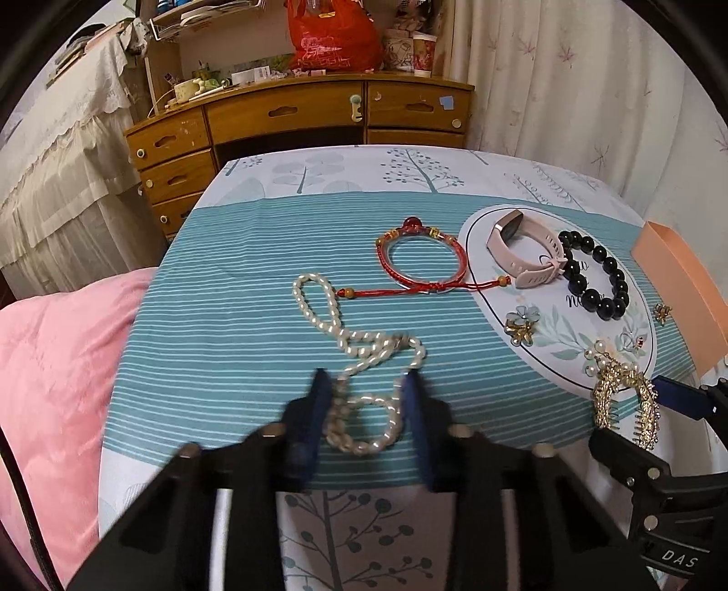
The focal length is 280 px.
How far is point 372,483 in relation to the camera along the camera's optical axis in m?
0.10

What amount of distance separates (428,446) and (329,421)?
5.5cm

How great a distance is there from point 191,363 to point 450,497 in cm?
14.5

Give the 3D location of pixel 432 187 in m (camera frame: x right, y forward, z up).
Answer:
(0.068, 0.247, 0.117)

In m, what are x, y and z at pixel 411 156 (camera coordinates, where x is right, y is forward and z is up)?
(0.059, 0.299, 0.184)

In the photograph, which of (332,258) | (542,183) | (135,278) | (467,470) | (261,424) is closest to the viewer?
(467,470)

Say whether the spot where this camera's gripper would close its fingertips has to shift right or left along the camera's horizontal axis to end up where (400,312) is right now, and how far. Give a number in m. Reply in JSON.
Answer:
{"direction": "right", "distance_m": 0.021}

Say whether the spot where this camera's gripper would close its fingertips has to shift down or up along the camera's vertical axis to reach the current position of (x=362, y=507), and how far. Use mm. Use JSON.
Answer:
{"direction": "down", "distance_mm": 46}

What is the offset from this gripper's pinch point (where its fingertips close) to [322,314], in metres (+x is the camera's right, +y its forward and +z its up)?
(-0.021, 0.022, 0.031)

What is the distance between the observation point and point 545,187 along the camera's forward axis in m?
0.27

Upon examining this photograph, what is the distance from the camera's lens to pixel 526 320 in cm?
14.4

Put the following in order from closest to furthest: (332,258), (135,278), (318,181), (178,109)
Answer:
(332,258)
(318,181)
(135,278)
(178,109)

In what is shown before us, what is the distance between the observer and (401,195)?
0.770 ft

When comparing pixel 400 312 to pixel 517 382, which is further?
pixel 400 312

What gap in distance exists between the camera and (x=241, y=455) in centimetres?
6.5

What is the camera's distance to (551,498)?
45mm

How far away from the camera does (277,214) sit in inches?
8.52

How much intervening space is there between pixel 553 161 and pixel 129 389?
2.706ft

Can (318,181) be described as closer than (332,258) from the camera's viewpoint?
No

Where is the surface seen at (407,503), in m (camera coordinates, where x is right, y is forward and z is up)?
(0.019, 0.093, -0.080)

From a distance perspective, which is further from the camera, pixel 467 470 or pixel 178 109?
pixel 178 109

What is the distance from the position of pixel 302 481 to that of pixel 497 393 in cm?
10.1

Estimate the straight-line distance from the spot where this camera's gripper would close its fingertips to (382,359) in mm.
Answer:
15

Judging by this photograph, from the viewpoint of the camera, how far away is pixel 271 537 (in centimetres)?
4.1

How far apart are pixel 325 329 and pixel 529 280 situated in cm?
13.4

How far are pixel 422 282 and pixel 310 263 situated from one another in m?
0.07

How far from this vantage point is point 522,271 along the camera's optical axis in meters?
0.16
